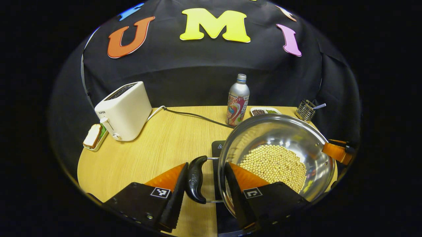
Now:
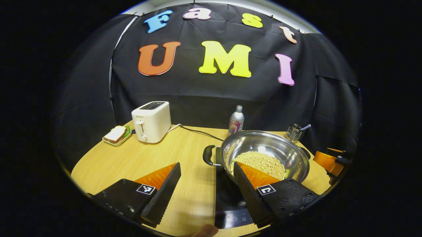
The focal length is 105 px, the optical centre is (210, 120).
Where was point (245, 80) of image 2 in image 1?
[243, 46]
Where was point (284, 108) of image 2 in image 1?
[290, 81]
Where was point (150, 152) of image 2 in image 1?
[129, 152]
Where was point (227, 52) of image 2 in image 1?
[216, 17]
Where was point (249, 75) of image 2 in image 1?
[248, 40]
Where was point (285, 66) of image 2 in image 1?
[289, 36]
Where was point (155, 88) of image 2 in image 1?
[129, 68]
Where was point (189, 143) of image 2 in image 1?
[175, 132]
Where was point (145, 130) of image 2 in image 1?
[114, 127]
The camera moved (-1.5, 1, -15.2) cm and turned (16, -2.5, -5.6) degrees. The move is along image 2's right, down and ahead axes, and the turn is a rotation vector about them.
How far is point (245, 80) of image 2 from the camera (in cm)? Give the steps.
Same point in image 1: (243, 46)
Lens distortion: too large to triangulate
Depth by eye ≈ 62.0 cm
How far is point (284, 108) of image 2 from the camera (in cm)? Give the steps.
Same point in image 1: (290, 81)
Lens distortion: too large to triangulate
Depth by eye ≈ 66.6 cm
